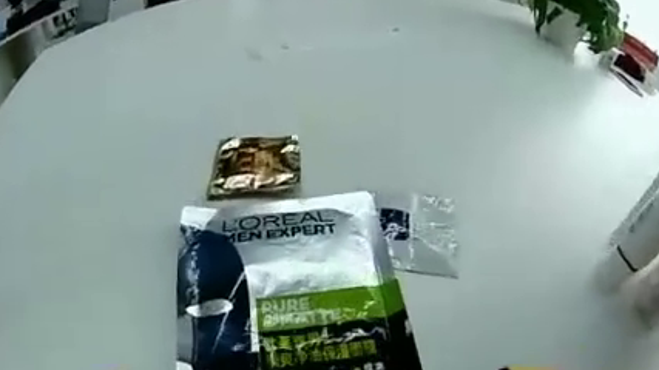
Tell me how far into the scene the small gold packet at [252, 165] sits, measured from the camera.
A) 49.1cm
B) 105.6cm
C) 22.8cm
D) 10.6cm
Answer: C
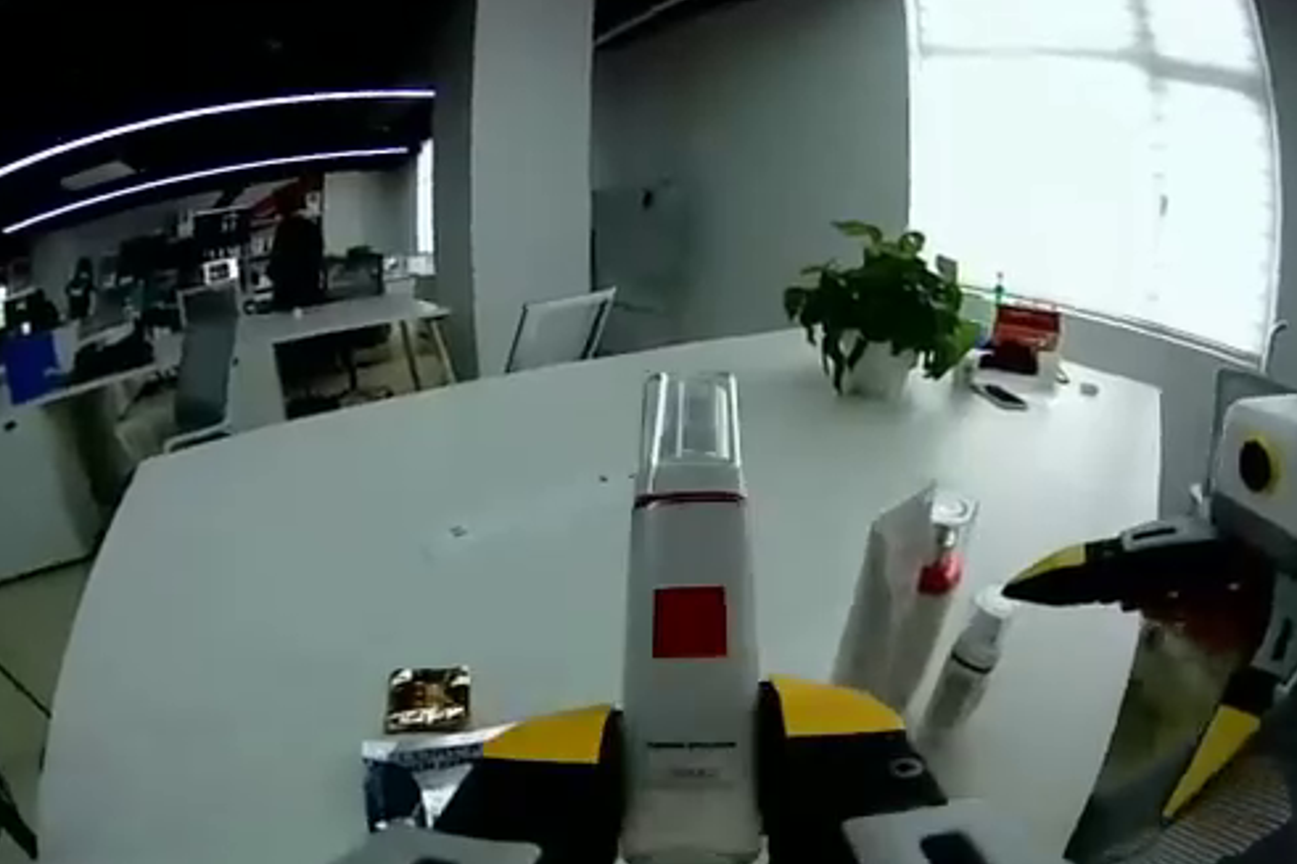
Tell me how far into the scene the small bottle at [973, 659] sits, measured from the camera.
A) 73.3cm
B) 43.9cm
C) 15.8cm
D) 26.4cm
Answer: D
